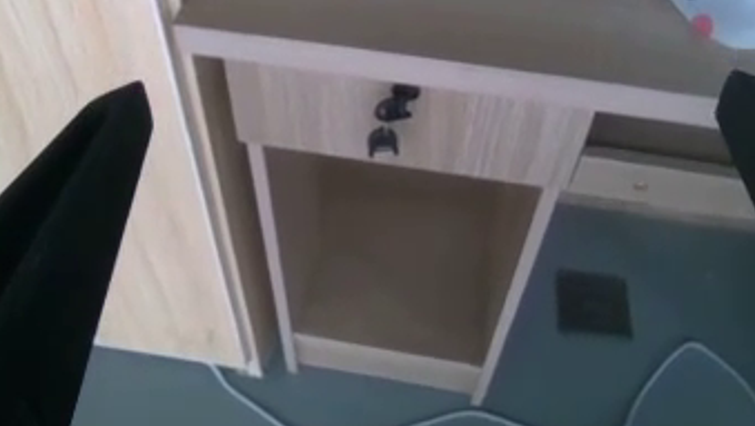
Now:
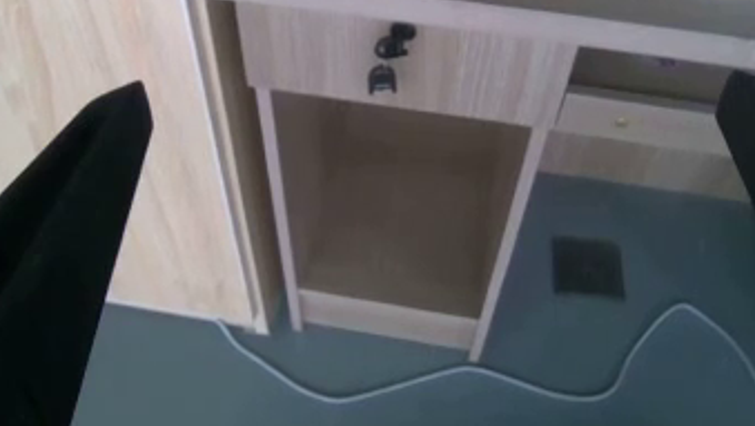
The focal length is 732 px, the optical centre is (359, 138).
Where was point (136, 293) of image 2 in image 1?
[125, 338]
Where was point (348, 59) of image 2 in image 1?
[347, 118]
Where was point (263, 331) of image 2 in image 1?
[257, 373]
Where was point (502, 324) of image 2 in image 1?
[506, 368]
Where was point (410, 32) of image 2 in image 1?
[414, 93]
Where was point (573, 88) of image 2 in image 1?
[588, 150]
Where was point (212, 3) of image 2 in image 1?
[199, 60]
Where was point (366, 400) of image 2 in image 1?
out of view
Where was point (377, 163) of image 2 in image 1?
[375, 197]
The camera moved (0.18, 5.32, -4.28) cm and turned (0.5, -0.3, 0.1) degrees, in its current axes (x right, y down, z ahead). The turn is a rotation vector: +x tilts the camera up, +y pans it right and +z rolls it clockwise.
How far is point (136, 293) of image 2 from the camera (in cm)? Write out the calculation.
In image 1: (125, 338)
Lens distortion: small
With the camera's turn undone = (125, 338) rotated by (-0.5, 0.3, -0.1) degrees = (129, 345)
Disparity in y = 345 - 293 = 52 px
Pixels from centre = 345 - 138 = 207 px
Depth = (focal length * move down - pixels from centre * move ahead) / disparity = (732 * 5.32 - 207 * (-4.28)) / 52 = (3894.24 - (-885.96)) / 52 = 4780.2 / 52 = 91.9 cm
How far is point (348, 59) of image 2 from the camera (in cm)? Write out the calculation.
In image 1: (347, 118)
Lens distortion: small
With the camera's turn undone = (347, 118) rotated by (-0.5, 0.3, -0.1) degrees = (351, 124)
Disparity in y = 124 - 59 = 65 px
Pixels from centre = 124 - 138 = -14 px
Depth = (focal length * move down - pixels from centre * move ahead) / disparity = (732 * 5.32 - (-14) * (-4.28)) / 65 = (3894.24 - 59.92) / 65 = 3834.32 / 65 = 59.0 cm
